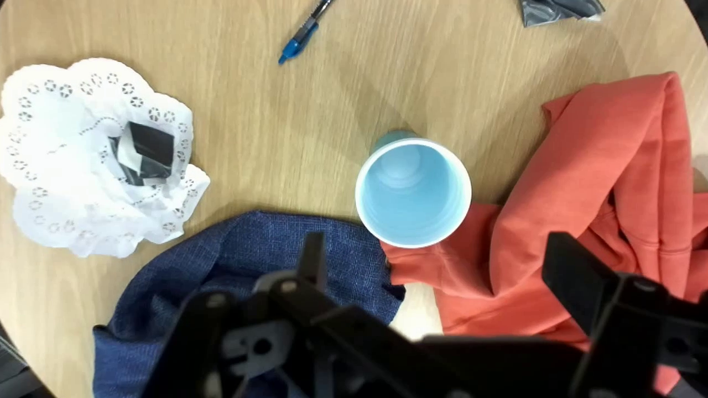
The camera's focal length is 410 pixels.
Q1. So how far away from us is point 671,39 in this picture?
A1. Point 671,39 sits about 43.2 centimetres away.

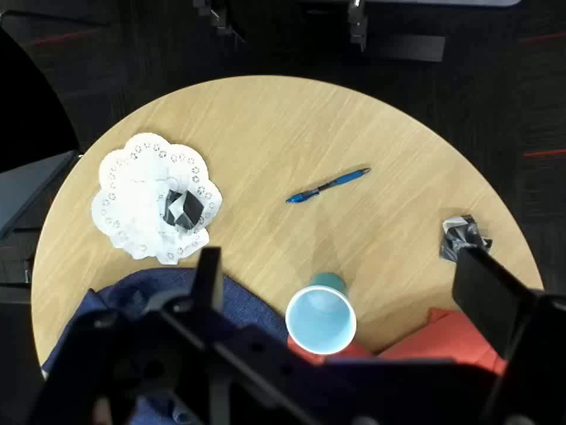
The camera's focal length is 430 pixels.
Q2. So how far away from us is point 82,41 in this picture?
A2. Point 82,41 sits about 158.7 centimetres away.

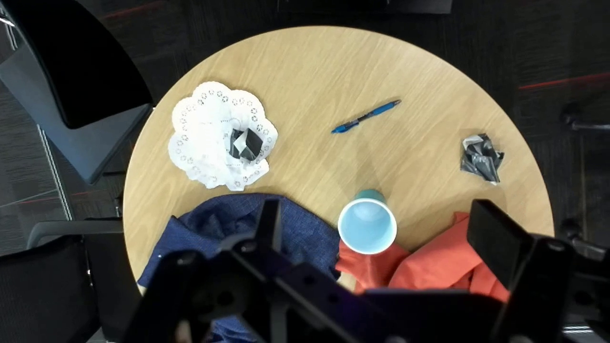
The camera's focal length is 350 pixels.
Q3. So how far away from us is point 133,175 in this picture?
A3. Point 133,175 sits about 76.6 centimetres away.

